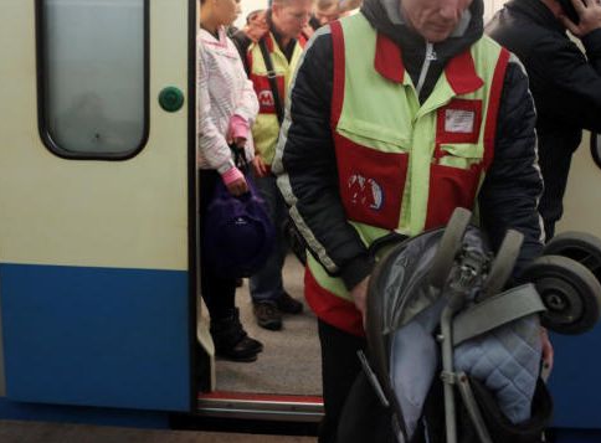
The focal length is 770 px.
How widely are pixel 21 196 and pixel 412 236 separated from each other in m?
1.77

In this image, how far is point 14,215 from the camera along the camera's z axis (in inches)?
115

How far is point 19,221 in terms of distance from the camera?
293cm

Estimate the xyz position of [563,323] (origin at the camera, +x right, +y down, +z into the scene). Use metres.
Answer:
(0.52, 0.20, 1.53)

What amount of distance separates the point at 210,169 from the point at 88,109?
712mm

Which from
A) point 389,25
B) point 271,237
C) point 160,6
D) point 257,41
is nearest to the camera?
point 389,25

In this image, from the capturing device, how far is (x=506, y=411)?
1531 millimetres

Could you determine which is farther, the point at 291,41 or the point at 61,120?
the point at 291,41

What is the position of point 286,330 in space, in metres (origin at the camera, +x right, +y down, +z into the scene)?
(-0.08, 0.60, 4.25)

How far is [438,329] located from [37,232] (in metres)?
1.84

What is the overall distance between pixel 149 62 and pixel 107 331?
1.05 m

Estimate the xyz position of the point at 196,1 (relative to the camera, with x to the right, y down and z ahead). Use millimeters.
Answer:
(-380, -805, 2780)

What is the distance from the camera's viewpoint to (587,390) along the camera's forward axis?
9.73 feet

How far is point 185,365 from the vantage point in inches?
119

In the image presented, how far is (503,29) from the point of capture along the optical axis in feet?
7.57

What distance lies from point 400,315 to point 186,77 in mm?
1507

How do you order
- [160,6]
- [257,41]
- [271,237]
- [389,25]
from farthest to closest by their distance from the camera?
[257,41] > [271,237] > [160,6] > [389,25]

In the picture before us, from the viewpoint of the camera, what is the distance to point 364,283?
5.87ft

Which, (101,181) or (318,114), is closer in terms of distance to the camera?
(318,114)

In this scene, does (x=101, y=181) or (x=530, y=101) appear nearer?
(x=530, y=101)

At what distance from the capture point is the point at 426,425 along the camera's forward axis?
1.62m

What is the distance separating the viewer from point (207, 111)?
3276 mm

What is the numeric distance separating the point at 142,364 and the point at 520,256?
1726mm
